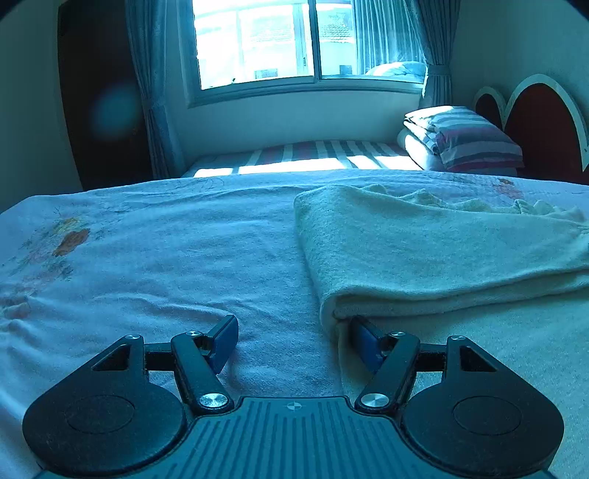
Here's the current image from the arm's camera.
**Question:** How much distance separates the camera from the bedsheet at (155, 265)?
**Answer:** The bedsheet at (155, 265) sits about 22 cm away.

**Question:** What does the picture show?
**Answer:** A bedroom seen from a gripper camera, with a folded light blue cloth on a bed and a bright window with curtains behind it.

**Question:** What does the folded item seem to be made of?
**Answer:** Soft fabric

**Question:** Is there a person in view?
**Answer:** No, nobody is visible.

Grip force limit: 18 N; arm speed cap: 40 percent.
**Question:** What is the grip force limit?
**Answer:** The grip force limit is 18 N.

